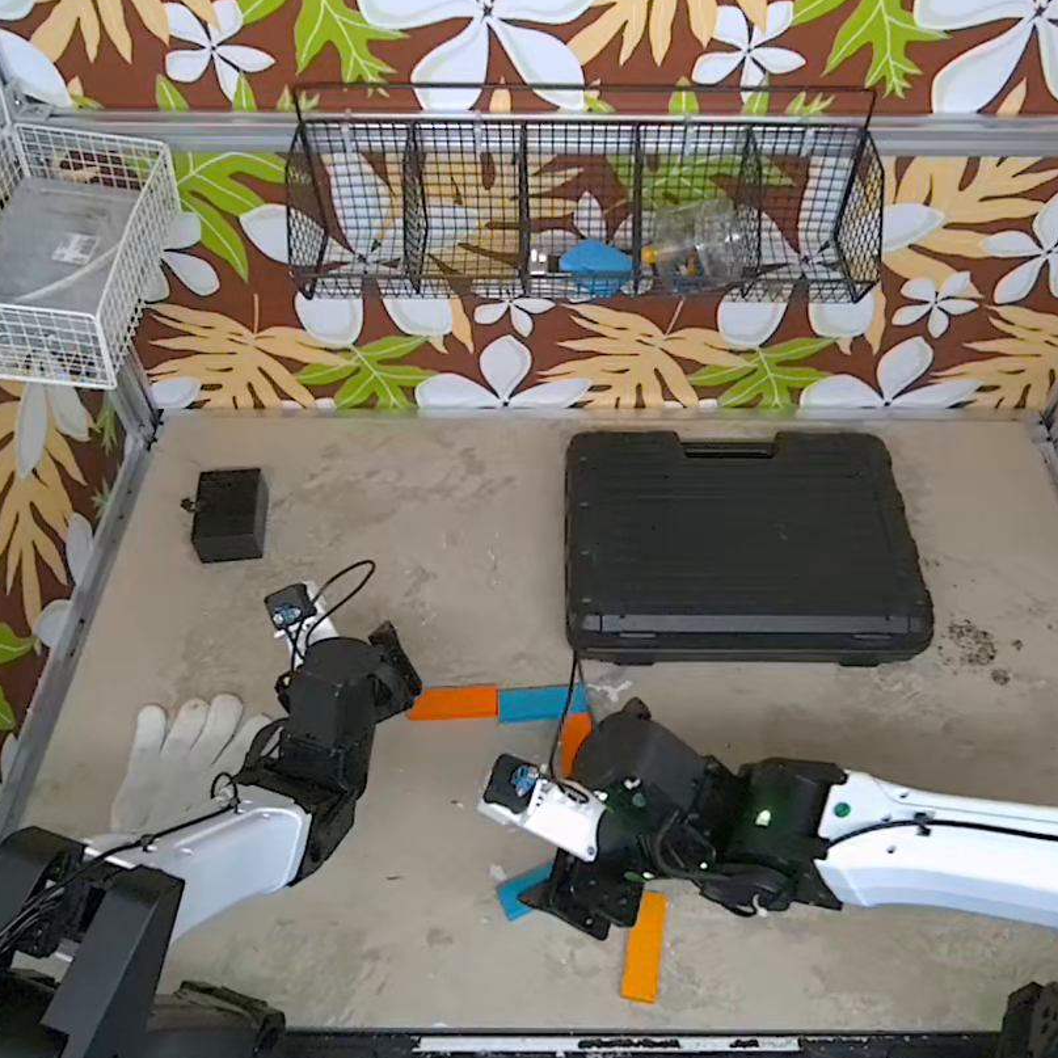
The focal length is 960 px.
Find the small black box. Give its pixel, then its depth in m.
(228, 508), 1.087 m
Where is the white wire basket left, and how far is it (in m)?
(26, 268), 0.861 m
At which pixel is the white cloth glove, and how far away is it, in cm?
(172, 763), 92.7 cm
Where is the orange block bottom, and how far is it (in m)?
(640, 976), 0.813 m
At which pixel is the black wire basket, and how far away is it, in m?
(442, 190), 0.981 m
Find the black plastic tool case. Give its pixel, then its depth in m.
(795, 546), 1.008 m
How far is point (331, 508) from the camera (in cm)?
114.1
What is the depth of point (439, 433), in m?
1.221
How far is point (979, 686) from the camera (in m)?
0.997
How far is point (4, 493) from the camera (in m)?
0.971
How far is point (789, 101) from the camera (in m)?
0.945
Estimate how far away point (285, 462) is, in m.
1.191
